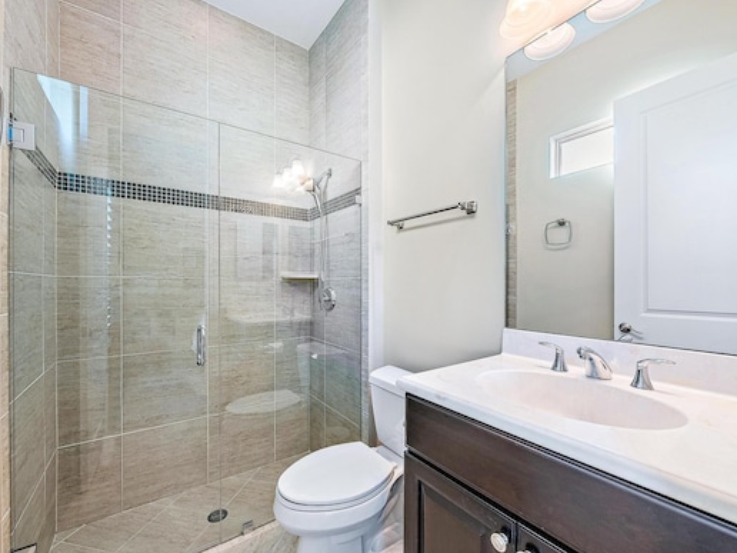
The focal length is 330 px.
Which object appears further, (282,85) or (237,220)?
(282,85)

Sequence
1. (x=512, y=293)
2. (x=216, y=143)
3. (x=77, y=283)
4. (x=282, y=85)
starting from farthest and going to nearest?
(x=282, y=85) > (x=216, y=143) > (x=77, y=283) > (x=512, y=293)

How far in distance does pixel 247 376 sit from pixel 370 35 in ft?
6.68

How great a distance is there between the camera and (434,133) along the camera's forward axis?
1.54 metres

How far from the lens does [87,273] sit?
1.50 m

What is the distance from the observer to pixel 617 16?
103 cm

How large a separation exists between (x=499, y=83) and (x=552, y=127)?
0.28 m

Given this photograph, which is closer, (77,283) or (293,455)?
(77,283)

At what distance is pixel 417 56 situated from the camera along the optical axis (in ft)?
5.35

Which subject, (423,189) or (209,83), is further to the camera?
(209,83)

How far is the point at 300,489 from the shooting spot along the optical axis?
1138 millimetres

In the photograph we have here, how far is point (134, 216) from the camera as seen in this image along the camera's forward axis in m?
1.64

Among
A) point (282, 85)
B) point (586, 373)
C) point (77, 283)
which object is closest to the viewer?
point (586, 373)

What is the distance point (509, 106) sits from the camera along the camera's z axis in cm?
125

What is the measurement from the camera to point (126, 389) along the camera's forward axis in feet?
5.29

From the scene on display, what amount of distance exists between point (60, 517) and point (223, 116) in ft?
7.27

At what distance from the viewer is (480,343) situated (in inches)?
52.7

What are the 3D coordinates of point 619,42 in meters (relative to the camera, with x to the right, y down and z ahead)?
(0.73, -0.69, 1.03)

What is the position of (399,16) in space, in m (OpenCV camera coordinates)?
(0.15, -1.33, 1.74)

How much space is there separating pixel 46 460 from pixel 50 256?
33.4 inches

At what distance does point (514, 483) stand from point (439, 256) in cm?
99

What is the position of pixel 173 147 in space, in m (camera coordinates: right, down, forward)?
(-1.03, -0.67, 1.71)

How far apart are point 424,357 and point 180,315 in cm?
129
